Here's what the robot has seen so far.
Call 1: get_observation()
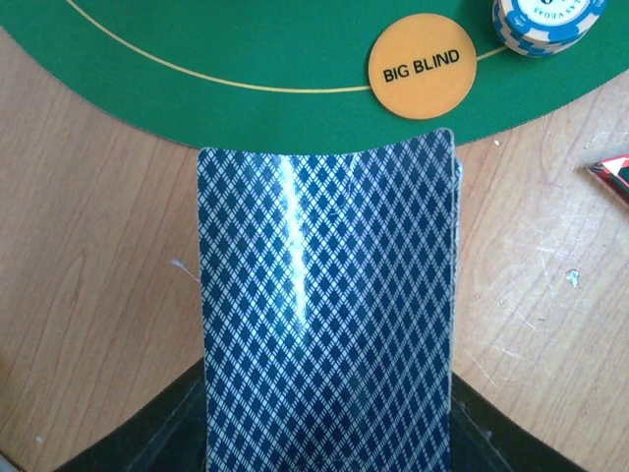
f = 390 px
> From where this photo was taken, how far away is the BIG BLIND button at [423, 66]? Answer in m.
0.177 meters
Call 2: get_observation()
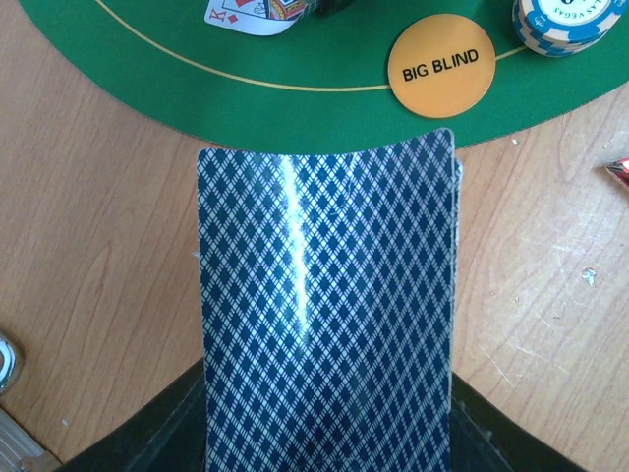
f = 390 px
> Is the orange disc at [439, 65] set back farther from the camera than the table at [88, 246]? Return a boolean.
False
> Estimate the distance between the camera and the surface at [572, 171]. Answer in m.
0.176 meters
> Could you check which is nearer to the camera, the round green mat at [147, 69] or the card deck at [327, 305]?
The card deck
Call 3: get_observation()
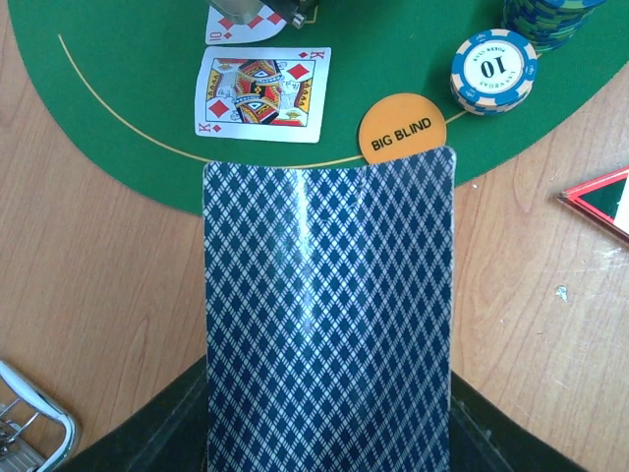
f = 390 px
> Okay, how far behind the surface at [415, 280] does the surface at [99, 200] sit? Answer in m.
0.196 meters
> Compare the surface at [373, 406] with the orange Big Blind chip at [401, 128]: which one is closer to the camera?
The surface at [373, 406]
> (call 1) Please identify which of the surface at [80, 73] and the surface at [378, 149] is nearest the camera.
The surface at [378, 149]
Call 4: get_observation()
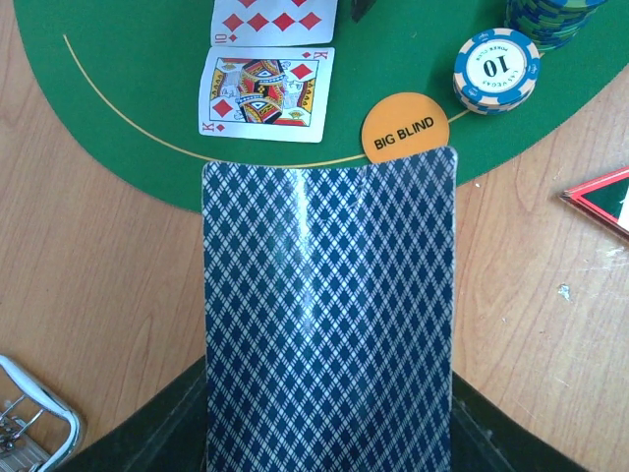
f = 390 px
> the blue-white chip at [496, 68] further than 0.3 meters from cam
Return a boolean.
False
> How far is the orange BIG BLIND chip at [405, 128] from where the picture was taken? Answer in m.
0.219 meters
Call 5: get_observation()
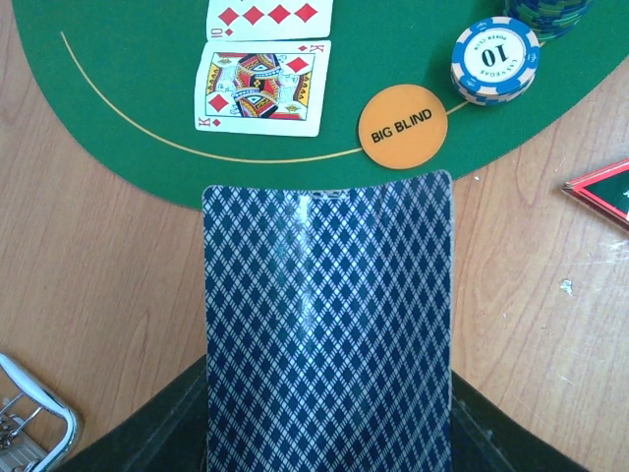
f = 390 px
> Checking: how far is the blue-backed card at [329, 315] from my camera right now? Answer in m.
0.083 meters
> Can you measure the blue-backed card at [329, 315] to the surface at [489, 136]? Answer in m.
0.169 meters
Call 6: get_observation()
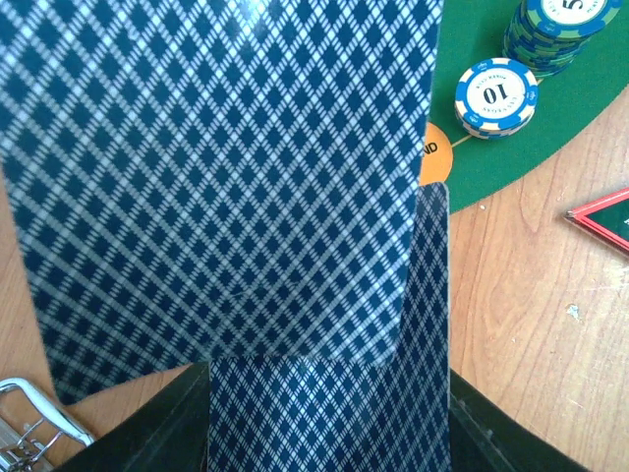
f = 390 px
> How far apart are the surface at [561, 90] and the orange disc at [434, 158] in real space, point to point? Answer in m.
0.078 meters
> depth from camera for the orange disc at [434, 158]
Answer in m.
0.223 meters
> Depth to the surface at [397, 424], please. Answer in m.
0.073 meters
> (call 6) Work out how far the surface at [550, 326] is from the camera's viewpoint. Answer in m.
0.201 meters
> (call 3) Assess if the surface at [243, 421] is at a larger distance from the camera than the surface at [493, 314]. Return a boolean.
False
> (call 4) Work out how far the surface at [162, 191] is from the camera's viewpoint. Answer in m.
0.258 meters
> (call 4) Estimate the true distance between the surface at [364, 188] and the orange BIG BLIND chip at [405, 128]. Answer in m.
0.153 meters
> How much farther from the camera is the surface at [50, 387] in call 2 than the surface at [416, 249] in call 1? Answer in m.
0.152 meters
